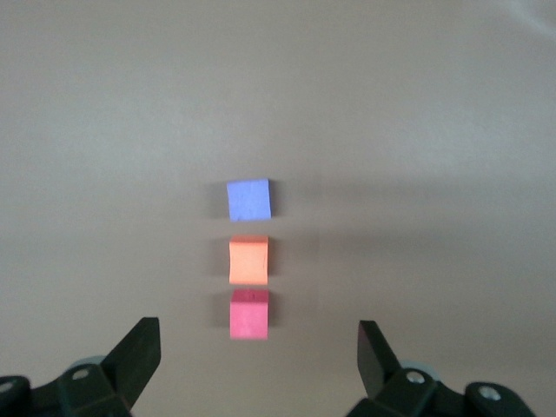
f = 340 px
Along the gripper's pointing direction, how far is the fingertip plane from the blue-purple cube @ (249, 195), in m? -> The blue-purple cube @ (249, 195): 0.346m.
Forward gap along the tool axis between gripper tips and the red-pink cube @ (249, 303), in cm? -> Something like 36.1cm.
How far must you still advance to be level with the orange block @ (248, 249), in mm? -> About 358mm along the axis.
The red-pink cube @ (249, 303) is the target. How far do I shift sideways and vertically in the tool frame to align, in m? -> In the gripper's frame, pointing the fingers straight at the red-pink cube @ (249, 303) calls for a shift of 0.040m to the left and 0.115m down.
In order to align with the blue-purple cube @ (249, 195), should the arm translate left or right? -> I'd say left.
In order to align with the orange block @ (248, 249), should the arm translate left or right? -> Left, judging by the image.
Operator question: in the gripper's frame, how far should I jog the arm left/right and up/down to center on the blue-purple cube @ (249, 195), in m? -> Move the gripper 0.037m to the left and 0.058m up.
